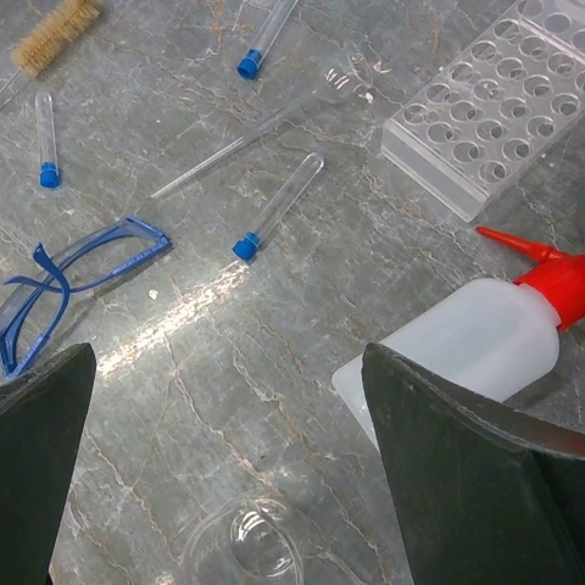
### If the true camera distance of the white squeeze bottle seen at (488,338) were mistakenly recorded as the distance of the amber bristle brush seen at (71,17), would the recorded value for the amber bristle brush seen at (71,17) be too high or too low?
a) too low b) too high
a

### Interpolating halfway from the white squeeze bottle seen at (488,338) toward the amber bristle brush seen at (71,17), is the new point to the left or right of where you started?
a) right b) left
b

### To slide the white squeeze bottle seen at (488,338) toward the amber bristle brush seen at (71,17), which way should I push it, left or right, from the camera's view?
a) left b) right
a

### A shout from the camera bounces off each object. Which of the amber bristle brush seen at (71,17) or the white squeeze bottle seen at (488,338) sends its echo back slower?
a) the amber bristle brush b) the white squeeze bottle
a

